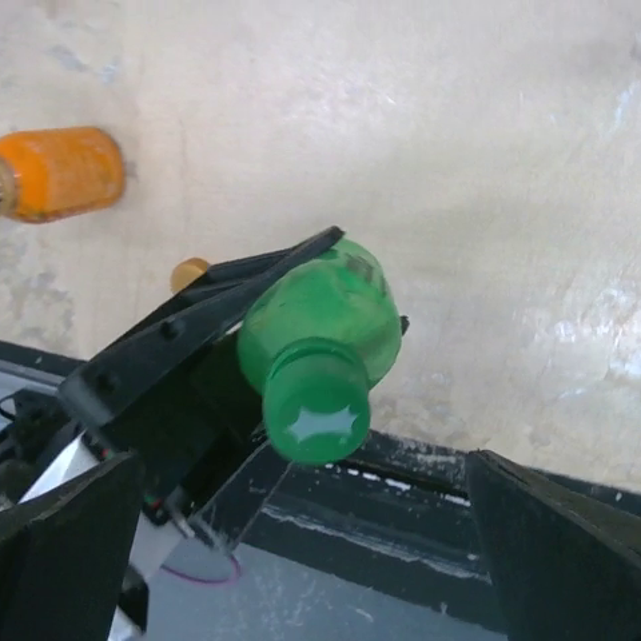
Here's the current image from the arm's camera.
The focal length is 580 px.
If the camera image were accidentally flipped horizontally twice, which side of the gripper would the orange bottle @ [46, 176] be on, left or right? left
Suppose a lens blur is added that grows stronger with distance from the camera. Which of the orange bottle @ [46, 176] or the cap @ [317, 387] would be more blurred? the orange bottle
Someone named the side of the orange bottle @ [46, 176] that the green bottle @ [321, 330] is on and got it wrong. Which side did they name, left or right? left
If someone denied that the green bottle @ [321, 330] is nearer the camera than the orange bottle @ [46, 176], would they be right or wrong? wrong
